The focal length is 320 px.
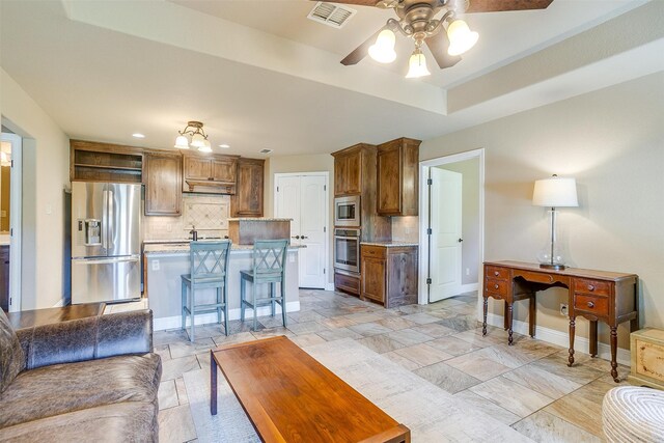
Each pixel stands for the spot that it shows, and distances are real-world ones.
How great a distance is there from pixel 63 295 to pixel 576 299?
6201mm

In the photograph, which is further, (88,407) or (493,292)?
(493,292)

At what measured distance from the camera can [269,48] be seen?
2584 mm

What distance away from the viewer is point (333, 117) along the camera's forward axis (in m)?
3.83

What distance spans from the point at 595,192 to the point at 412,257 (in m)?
2.40

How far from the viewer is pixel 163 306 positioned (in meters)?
3.64

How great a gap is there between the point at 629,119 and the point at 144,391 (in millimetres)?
3993

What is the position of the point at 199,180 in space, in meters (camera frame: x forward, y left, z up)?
(5.78, 2.37, 0.74)

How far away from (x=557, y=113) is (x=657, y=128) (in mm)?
798

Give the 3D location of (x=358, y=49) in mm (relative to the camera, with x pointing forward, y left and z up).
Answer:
(2059, -169, 1098)

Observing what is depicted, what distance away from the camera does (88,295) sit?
4.58 metres

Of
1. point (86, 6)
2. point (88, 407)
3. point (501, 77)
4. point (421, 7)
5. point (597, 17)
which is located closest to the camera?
point (88, 407)

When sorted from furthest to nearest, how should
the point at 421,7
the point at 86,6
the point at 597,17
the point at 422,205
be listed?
1. the point at 422,205
2. the point at 597,17
3. the point at 86,6
4. the point at 421,7

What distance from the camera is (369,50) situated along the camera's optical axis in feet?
5.91

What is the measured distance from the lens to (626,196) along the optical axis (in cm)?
278

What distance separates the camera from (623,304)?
254cm

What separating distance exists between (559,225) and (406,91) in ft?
6.77

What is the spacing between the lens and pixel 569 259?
3.15 m

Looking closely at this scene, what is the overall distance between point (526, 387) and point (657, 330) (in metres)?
1.14

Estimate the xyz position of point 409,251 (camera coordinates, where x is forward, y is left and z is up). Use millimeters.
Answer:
(4852, -1161, -452)

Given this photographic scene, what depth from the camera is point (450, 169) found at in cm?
554

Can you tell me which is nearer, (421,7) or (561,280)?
(421,7)

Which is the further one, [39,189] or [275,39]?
[39,189]
